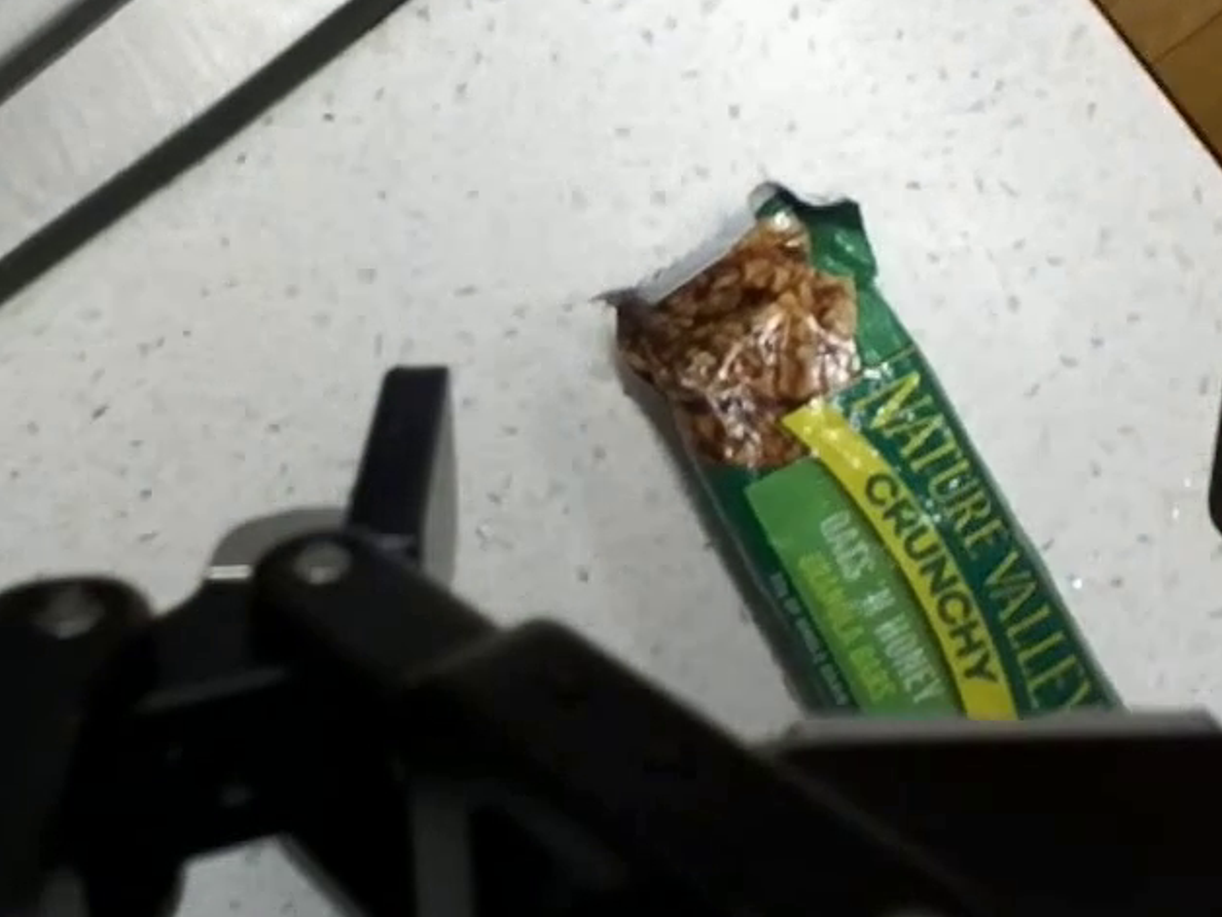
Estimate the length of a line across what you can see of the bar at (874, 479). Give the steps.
True span ≈ 4.3 cm
Edge pixels: (734, 554), (969, 429)
Span in the image = √((969 − 734)² + (554 − 429)²) = 266 px
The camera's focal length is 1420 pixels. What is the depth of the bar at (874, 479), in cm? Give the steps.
Depth = focal length × true span / span in the image = 1420 × 4.3 / 266 = 23.0 cm
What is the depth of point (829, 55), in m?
0.256
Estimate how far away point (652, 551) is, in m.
0.249
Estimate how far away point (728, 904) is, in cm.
7.2
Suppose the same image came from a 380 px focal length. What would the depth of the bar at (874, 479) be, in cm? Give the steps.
Depth = focal length × true span / span in the image = 380 × 4.3 / 266 = 6.1 cm
